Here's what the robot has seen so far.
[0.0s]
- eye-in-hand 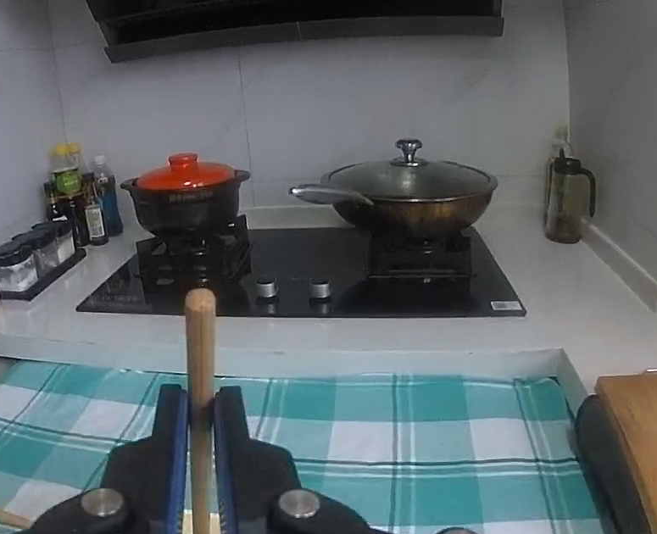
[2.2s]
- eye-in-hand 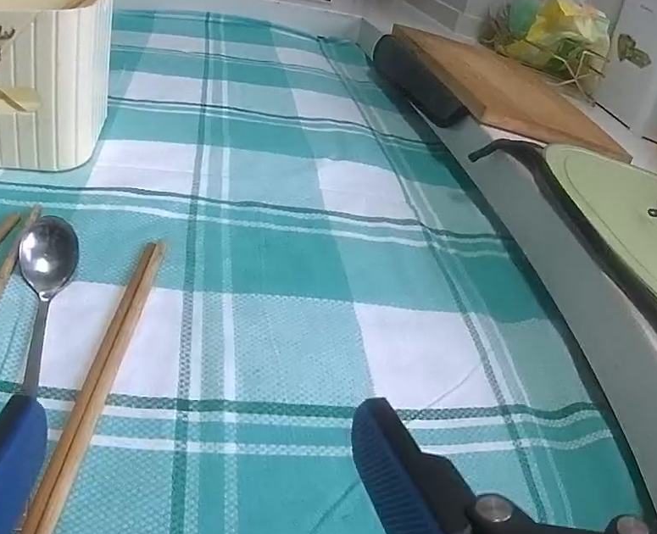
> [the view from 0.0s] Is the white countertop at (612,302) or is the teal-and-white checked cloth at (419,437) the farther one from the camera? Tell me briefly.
The white countertop, I'd say.
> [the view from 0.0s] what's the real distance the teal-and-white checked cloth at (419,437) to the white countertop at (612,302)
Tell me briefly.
It's about 44.3 cm.
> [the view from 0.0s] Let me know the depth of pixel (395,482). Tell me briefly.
Somewhere near 54.3 cm.
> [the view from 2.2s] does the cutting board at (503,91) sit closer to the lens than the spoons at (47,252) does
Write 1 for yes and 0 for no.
0
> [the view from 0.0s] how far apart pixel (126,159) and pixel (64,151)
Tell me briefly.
About 16.4 cm.
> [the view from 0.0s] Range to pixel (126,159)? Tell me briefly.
The camera is 121.3 cm from pixel (126,159).
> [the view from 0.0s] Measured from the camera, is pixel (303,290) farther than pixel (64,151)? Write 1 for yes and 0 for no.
0
